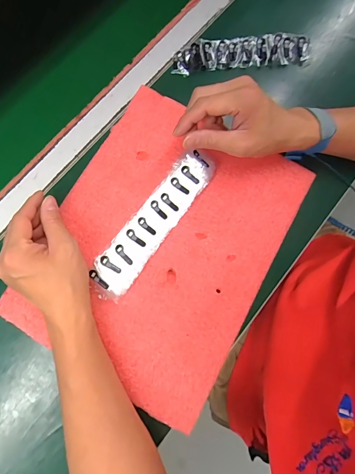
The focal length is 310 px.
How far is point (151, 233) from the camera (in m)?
0.366
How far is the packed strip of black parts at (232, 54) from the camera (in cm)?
45.5
